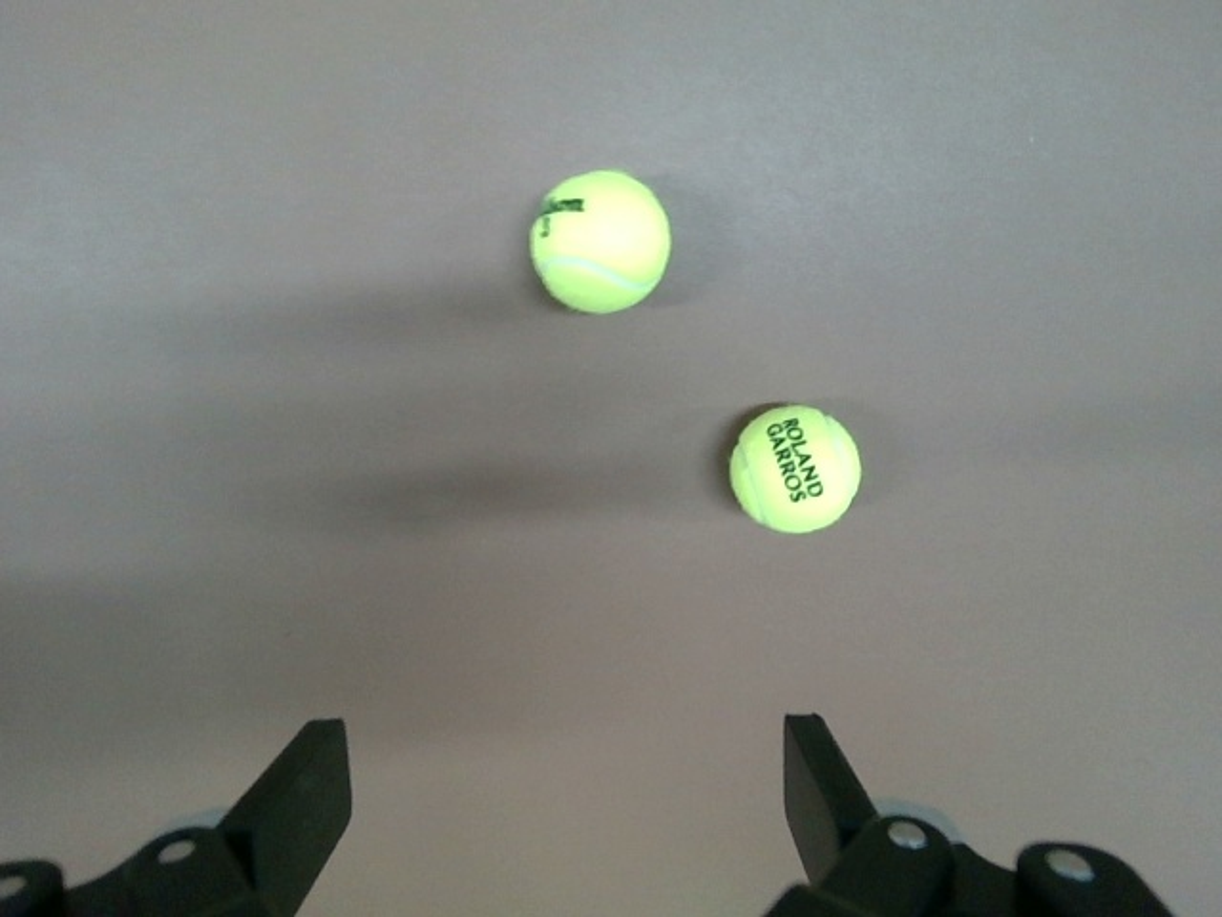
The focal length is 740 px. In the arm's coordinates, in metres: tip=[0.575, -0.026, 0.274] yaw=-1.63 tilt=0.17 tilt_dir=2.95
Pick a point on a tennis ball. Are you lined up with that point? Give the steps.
Tennis ball: pixel (600, 234)
Where the gripper would land: (601, 430)
Error right in the picture ~ 0.003 m
Error up in the picture ~ 0.107 m
Picture right, in the arm's axes = (cos(yaw), sin(yaw)) = (cos(-1.63), sin(-1.63)) = (-0.059, -0.998)
Picture up, in the arm's axes = (-sin(yaw), cos(yaw)) = (0.998, -0.059)
Move = error right * picture right + error up * picture up = 0.003 * (-0.059, -0.998) + 0.107 * (0.998, -0.059) = (0.107, -0.009) m
Goal = tip + move = (0.575, -0.026) + (0.107, -0.009) = (0.682, -0.035) m
Length of the move = sqrt(0.107**2 + (-0.009)**2) = 0.107 m
Lined up (within 0.02 m)? 0.107 >= 0.02, so no
